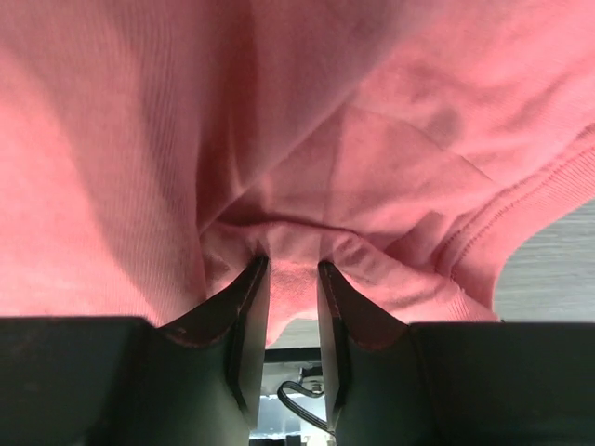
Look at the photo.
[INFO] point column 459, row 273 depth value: 16.0 centimeters
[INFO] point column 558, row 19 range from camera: 7.6 centimeters
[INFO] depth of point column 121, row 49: 6.5 centimeters
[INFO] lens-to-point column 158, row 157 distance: 8.2 centimeters
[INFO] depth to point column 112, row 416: 3.3 centimeters
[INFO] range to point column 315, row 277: 15.3 centimeters
